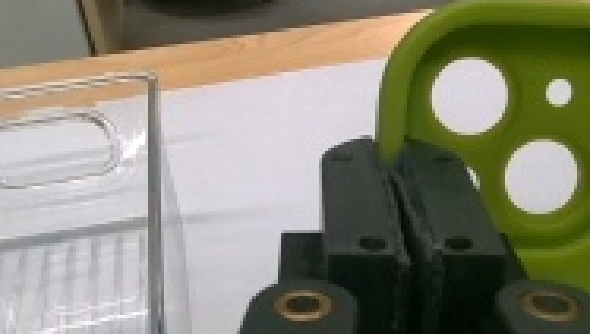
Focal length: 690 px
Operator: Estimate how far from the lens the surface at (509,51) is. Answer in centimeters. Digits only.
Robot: 9.3
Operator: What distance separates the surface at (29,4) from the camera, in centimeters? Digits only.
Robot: 138.7
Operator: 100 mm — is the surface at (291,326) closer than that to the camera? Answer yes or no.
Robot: Yes
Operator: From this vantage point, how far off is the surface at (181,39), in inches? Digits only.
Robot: 70.6
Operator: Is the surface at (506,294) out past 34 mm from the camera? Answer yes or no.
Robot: Yes
